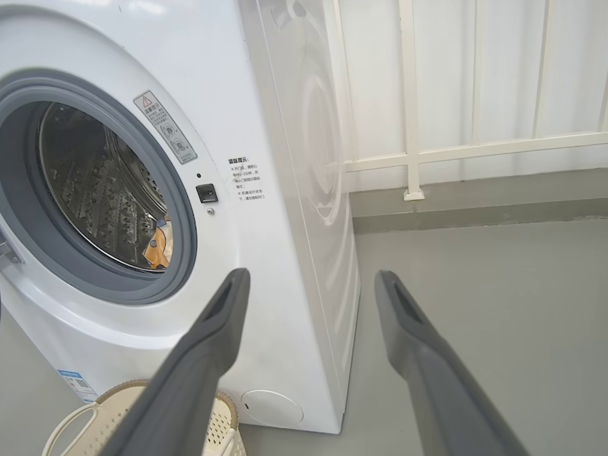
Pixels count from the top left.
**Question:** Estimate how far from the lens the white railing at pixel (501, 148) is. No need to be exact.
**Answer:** 0.96 m

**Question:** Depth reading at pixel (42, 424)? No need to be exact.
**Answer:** 0.65 m

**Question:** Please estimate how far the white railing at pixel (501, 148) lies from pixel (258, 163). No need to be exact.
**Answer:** 0.94 m

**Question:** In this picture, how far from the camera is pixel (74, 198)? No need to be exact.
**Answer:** 0.54 m

